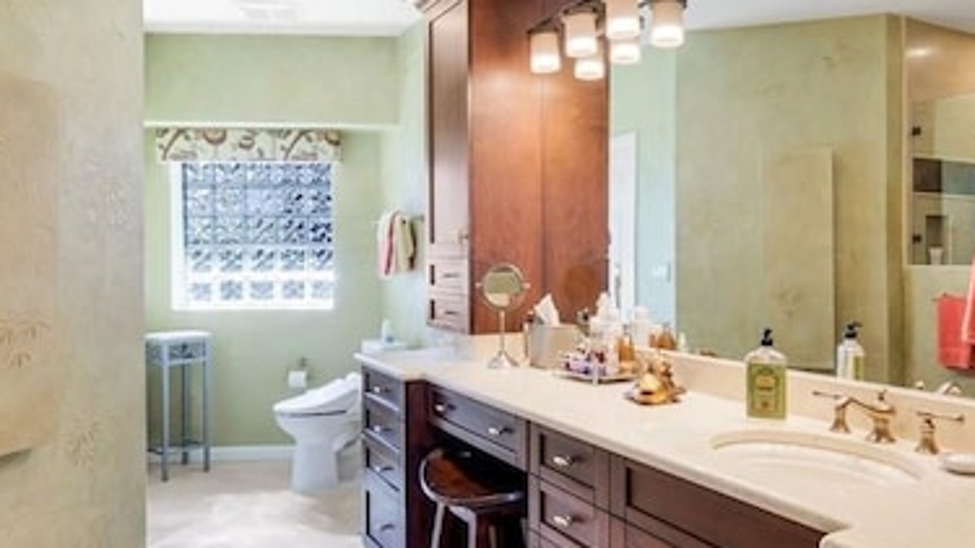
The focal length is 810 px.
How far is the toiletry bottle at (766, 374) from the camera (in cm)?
205.1
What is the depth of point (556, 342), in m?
3.018
